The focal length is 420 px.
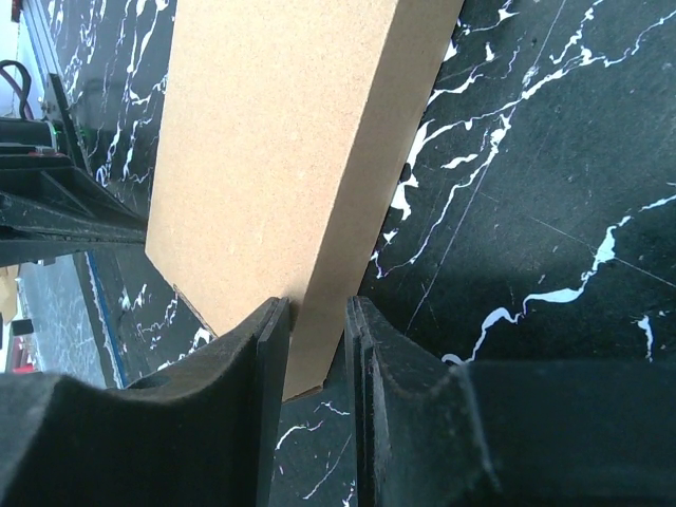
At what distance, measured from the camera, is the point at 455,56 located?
0.130 m

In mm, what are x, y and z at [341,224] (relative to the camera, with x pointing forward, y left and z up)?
(137, -1, 11)

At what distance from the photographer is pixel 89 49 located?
0.390 meters

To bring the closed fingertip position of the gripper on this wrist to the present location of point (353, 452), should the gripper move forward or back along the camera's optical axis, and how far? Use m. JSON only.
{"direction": "forward", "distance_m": 0.027}

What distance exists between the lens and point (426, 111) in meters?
0.139

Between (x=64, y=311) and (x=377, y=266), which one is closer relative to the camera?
(x=377, y=266)

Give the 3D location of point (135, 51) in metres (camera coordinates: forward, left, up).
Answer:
(0.310, 0.153, 0.155)

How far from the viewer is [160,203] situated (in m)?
0.219

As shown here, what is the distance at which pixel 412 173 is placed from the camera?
0.145 m

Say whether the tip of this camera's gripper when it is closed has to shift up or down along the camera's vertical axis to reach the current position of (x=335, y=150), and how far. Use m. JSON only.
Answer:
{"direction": "up", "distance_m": 0.049}

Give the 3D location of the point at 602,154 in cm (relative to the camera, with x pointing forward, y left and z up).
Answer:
(10.4, -6.7, 2.6)

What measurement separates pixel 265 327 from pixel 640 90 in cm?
11.0

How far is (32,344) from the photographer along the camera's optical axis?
77.4 cm

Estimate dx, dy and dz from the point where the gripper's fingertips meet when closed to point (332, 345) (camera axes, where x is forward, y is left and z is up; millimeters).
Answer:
(22, -5, -20)

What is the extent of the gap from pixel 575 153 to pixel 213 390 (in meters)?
0.105

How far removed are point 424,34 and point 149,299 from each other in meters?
0.287

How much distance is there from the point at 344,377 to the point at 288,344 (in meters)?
0.039

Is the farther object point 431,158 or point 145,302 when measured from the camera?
point 145,302

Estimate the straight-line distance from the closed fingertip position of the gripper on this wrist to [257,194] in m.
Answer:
0.046

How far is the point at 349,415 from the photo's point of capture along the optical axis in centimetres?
17.6

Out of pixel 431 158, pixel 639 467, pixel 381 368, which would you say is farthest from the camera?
pixel 431 158

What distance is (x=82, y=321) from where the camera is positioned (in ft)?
1.577

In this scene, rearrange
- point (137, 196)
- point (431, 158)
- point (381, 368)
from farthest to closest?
1. point (137, 196)
2. point (431, 158)
3. point (381, 368)

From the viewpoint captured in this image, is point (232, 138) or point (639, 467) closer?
point (639, 467)

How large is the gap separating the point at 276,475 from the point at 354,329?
0.475 ft

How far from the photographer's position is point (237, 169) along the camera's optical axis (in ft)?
0.538

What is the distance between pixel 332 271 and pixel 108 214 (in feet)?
0.580
